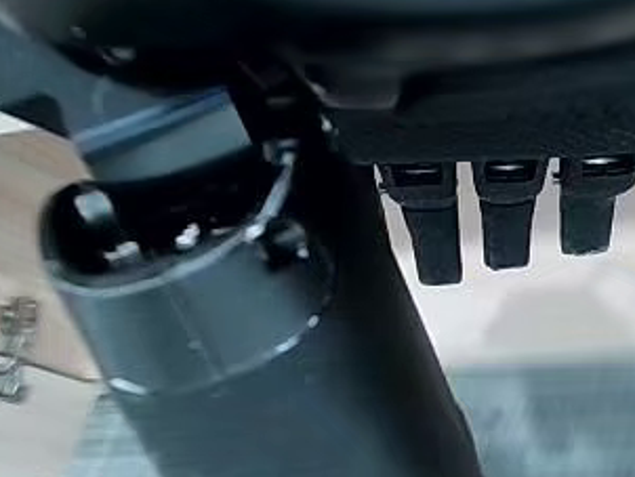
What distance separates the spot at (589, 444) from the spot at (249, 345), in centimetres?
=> 57.4 cm
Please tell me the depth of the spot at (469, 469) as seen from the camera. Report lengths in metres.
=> 0.080 m
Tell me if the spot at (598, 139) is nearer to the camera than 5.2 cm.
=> no
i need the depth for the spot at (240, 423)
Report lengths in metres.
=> 0.065 m
